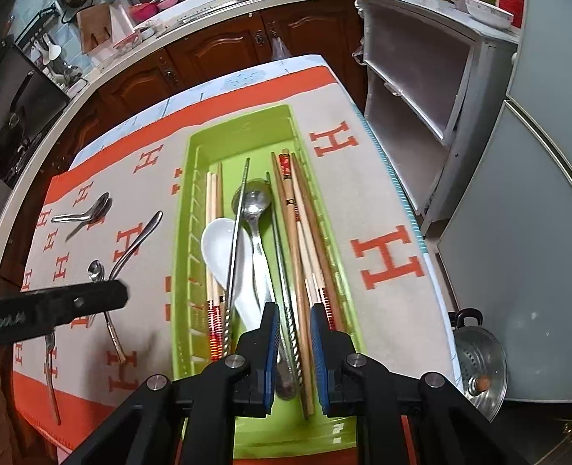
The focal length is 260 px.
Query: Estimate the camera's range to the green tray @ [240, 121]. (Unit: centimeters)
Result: 26.3
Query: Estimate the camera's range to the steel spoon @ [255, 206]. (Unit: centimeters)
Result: 22.8
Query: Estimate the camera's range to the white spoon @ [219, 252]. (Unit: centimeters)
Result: 20.5
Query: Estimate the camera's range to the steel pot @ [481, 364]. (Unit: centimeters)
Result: 41.0
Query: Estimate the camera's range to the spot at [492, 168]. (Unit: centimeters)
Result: 40.2
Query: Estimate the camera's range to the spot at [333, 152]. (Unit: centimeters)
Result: 25.9
